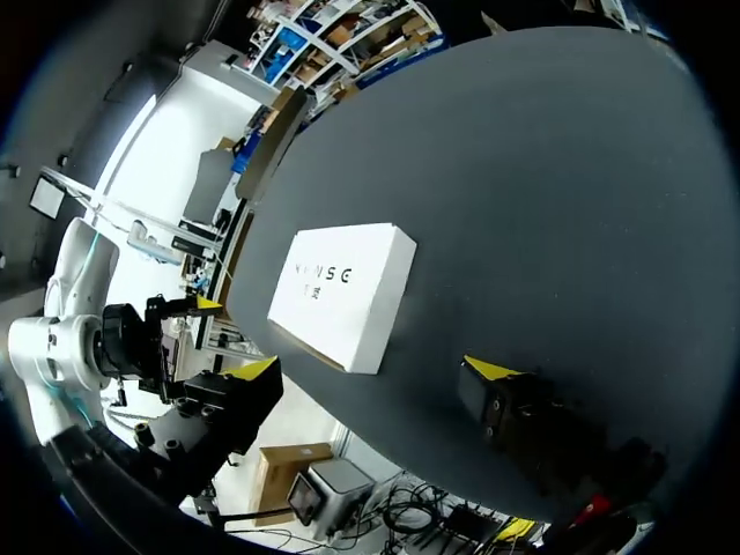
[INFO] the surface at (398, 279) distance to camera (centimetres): 22.8
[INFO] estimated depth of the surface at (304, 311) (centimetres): 26.4
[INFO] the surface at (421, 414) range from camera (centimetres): 18.0
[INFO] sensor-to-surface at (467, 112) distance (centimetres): 24.9
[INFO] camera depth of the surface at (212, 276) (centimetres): 120.7
